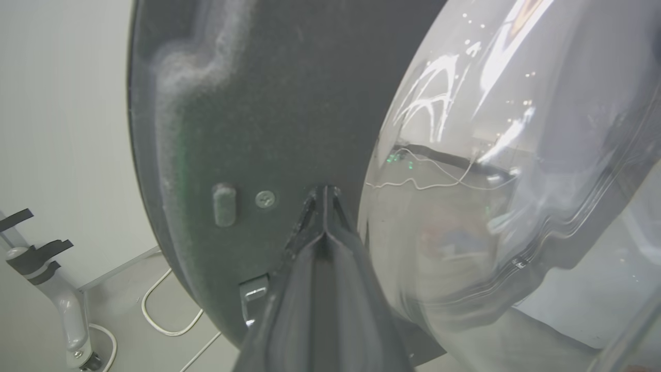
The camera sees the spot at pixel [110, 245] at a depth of 77.2 centimeters.
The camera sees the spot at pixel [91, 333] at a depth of 67.7 centimeters.
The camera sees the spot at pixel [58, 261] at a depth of 67.7 centimeters.
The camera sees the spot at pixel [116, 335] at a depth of 67.6 centimeters.
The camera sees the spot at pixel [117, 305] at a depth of 75.6 centimeters.
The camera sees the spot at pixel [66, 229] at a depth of 67.1 centimeters.
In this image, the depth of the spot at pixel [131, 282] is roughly 82.8 centimeters.
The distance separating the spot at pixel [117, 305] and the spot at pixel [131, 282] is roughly 8.5 centimeters.
